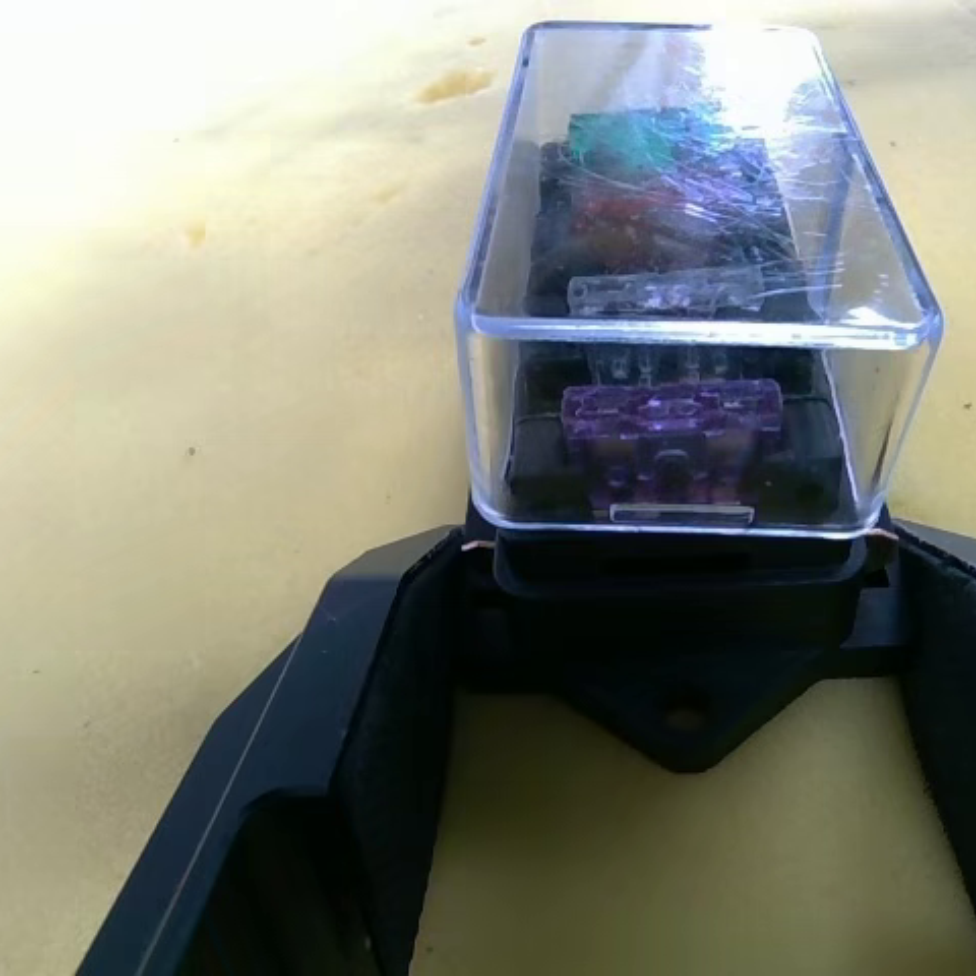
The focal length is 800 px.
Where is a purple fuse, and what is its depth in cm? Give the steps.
Pixel: (674, 442)
Edges: (567, 449), (774, 440)
Apparent size = √((774 − 567)² + (449 − 440)²) = 207 px
Physical size ≈ 1.9 cm
Depth = focal length × physical size ÷ apparent size = 800 × 1.9 ÷ 207 = 7.3 cm
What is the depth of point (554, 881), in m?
0.08
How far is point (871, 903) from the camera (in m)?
0.08
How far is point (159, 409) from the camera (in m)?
0.13
